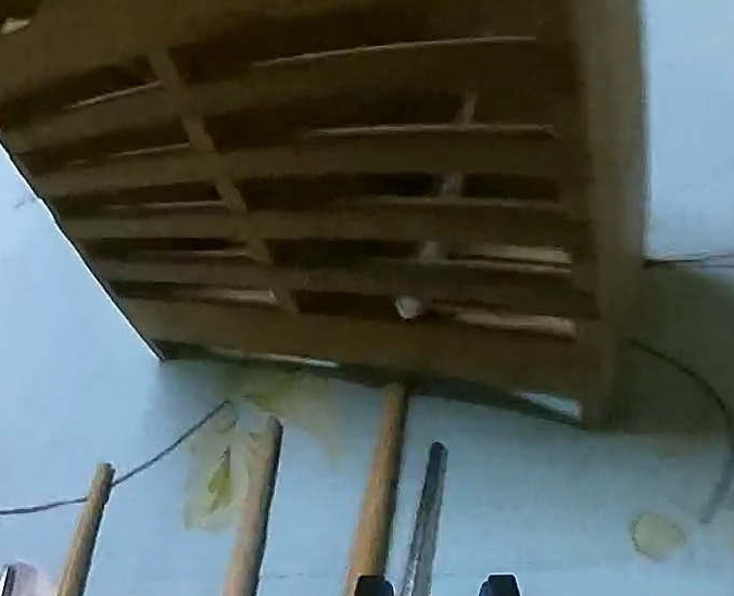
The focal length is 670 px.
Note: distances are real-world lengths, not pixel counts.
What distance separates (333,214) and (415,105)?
0.029 metres

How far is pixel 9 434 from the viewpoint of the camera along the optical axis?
0.190 meters

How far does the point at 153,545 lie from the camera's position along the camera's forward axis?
0.142 metres

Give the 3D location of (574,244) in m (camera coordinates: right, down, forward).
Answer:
(0.033, -0.009, 0.104)

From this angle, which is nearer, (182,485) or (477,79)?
(477,79)

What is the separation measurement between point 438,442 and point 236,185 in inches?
2.68

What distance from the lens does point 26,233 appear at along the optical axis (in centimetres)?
29.4

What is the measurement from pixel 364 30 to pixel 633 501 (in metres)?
0.096

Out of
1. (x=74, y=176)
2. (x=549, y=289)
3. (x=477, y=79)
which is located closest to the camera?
(x=477, y=79)

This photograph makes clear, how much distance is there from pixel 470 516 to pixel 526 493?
1.2 cm

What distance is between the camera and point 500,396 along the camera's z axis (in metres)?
0.145

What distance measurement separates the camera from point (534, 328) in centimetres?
12.3

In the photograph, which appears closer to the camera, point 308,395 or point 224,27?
point 224,27

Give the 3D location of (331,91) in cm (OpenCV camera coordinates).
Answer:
(-0.6, -3.3, 10.2)

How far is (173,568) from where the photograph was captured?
0.136 meters

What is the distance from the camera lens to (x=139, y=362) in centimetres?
19.2

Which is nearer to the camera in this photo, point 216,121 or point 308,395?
point 216,121

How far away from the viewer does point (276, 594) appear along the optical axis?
12.4 centimetres

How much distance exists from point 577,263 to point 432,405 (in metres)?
0.055

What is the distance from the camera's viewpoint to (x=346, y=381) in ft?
0.526

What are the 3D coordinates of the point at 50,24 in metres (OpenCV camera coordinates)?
(-0.060, -0.054, 0.110)

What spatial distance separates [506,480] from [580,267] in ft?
0.156

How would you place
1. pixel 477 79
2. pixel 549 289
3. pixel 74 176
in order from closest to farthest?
pixel 477 79, pixel 549 289, pixel 74 176
